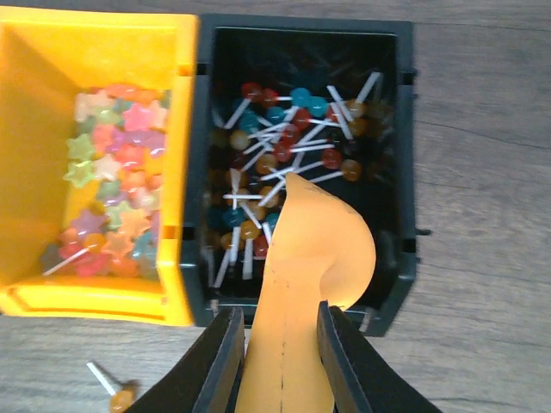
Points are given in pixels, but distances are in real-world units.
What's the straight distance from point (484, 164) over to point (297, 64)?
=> roughly 161 mm
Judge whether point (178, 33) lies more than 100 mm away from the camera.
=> yes
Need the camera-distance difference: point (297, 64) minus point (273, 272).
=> roughly 96 mm
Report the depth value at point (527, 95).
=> roughly 258 mm
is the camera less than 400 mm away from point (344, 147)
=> yes
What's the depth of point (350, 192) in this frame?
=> roughly 243 mm
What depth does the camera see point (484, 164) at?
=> roughly 252 mm
